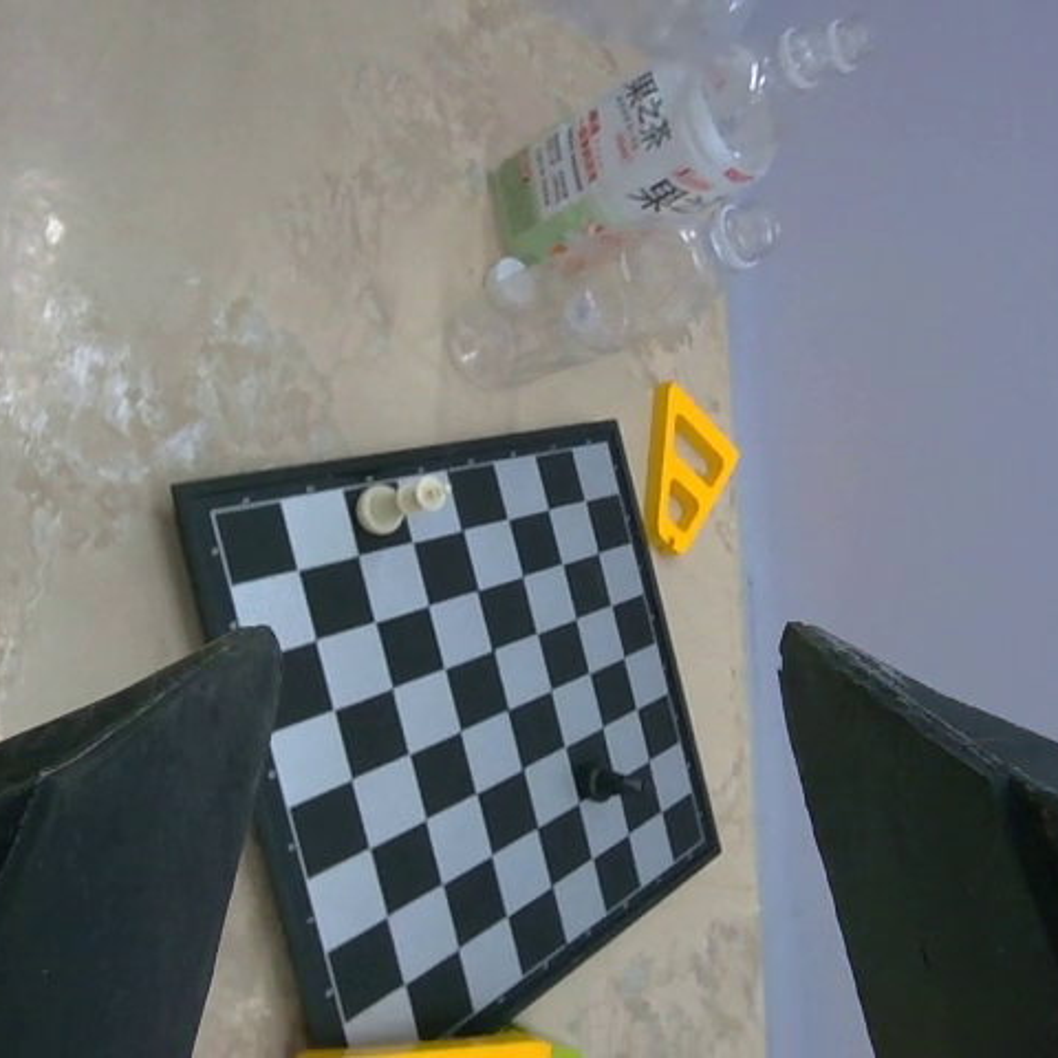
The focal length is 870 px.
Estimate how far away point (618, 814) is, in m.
0.550
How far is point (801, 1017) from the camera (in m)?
0.668
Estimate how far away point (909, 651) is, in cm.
64.6
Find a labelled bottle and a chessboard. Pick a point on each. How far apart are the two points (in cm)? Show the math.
Labelled bottle: pixel (673, 144), depth ≈ 47.6 cm
Chessboard: pixel (481, 660), depth ≈ 49.4 cm
Offset across the image ≈ 30.6 cm
Depth offset = 49.4 - 47.6 = 1.8 cm
Total distance = √(offset across the image² + depth offset²) = √(30.6² + 1.8²) = 30.7 cm
